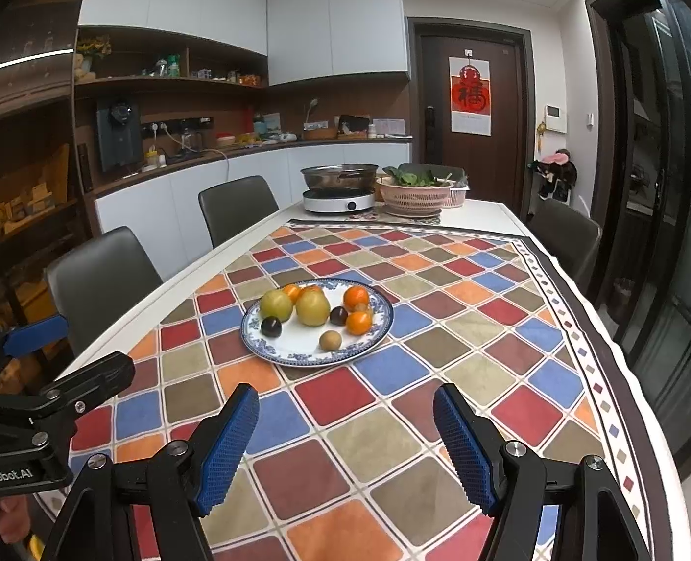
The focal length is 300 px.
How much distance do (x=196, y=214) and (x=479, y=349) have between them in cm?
132.4

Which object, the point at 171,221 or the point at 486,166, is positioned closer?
the point at 171,221

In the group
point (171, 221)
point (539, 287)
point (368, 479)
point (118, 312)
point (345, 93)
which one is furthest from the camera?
point (345, 93)

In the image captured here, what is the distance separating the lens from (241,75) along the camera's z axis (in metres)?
1.86

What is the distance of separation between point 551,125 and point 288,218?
213.6cm

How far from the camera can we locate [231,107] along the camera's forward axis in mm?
1941

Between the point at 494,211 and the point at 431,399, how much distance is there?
0.96 m

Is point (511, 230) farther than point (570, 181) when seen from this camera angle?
No

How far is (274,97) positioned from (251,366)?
97.58 inches

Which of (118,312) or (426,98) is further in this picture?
(426,98)

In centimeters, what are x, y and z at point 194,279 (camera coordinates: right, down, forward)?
(-32.4, -0.6, 59.5)

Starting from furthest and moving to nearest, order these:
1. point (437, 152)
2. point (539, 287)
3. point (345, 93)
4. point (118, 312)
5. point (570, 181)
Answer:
point (437, 152), point (345, 93), point (570, 181), point (118, 312), point (539, 287)

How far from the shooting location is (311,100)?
2103 millimetres

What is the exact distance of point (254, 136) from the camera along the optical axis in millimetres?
2100

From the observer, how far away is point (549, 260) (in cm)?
61.2

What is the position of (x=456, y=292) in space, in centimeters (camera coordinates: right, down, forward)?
(18.9, 1.9, 49.3)

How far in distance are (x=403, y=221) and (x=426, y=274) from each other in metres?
0.36

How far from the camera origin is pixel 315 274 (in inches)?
22.78

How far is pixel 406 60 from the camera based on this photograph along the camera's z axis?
158.1 cm

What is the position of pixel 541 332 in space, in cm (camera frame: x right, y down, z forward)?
(29.4, 7.1, 37.9)

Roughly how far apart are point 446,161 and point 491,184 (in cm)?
42.2

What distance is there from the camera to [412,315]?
439mm

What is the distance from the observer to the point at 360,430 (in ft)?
0.87
